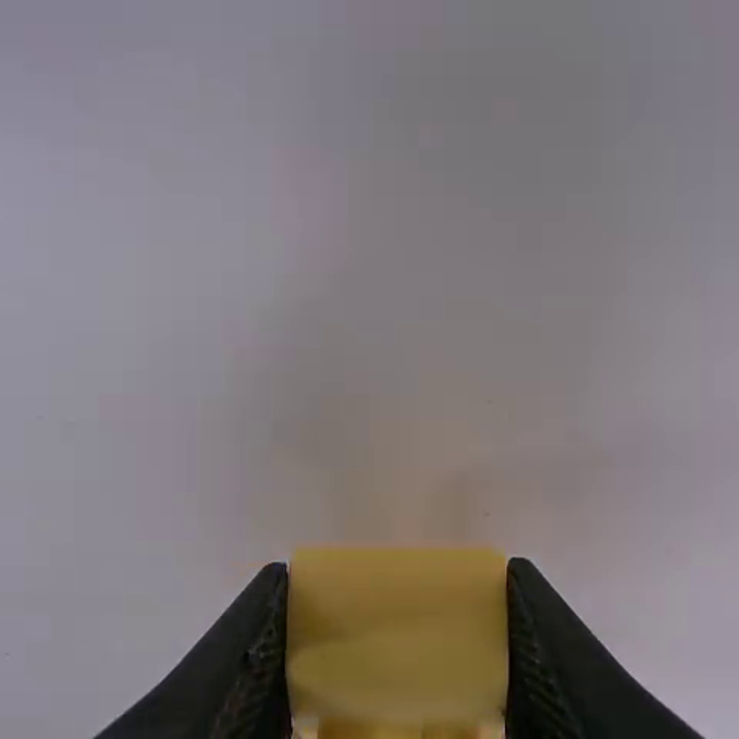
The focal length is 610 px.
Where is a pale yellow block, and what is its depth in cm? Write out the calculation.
Location: (396, 630)
Endpoints: (288, 637), (505, 637)
Span in pixels = 505 - 288 = 217 px
Actual span ≈ 3.1 cm
Depth = focal length · actual span / span in pixels = 610 · 3.1 / 217 = 8.7 cm
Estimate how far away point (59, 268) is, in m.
0.107
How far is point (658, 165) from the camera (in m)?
0.098
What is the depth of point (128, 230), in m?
0.104
